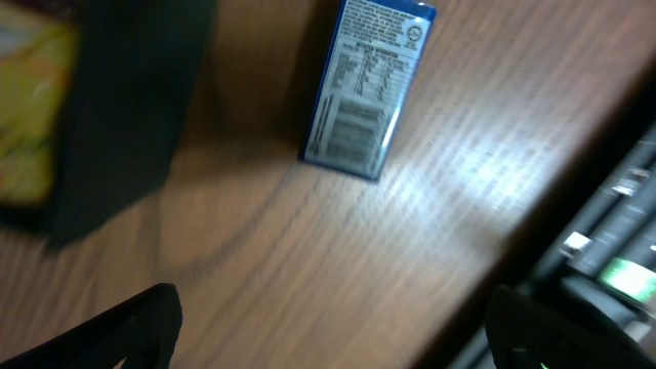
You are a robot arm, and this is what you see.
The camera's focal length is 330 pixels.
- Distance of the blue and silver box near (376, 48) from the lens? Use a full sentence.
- Judging by eye, the blue and silver box near (376, 48) is 5.2 in from the camera.
